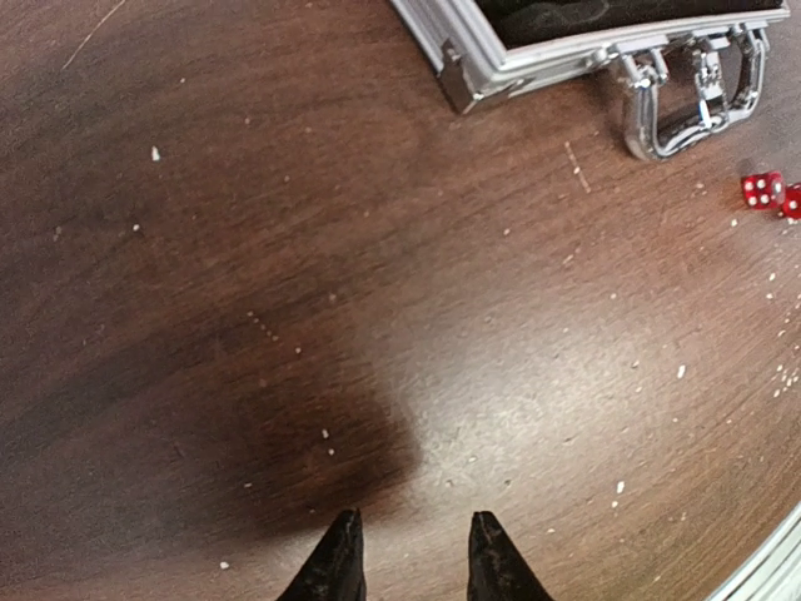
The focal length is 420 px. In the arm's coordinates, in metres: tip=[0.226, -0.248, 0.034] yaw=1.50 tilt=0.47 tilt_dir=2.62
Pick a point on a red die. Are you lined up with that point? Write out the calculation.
Red die: at (764, 188)
Where the gripper would land: (395, 489)
Gap right in the image ≈ 0.161 m
Gap up in the image ≈ 0.109 m
Image right, in the arm's axes = (cos(yaw), sin(yaw)) = (cos(1.50), sin(1.50)) = (0.071, 0.997)
Image up, in the arm's axes = (-sin(yaw), cos(yaw)) = (-0.997, 0.071)
Move = gap right × image right + gap up × image up = 0.161 × (0.071, 0.997) + 0.109 × (-0.997, 0.071) = (-0.097, 0.168) m
Goal = tip + move = (0.226, -0.248) + (-0.097, 0.168) = (0.129, -0.080) m
Distance to move = √((-0.097)² + 0.168²) = 0.194 m
Lined up (within 0.02 m)? 0.194 ≥ 0.02, so no
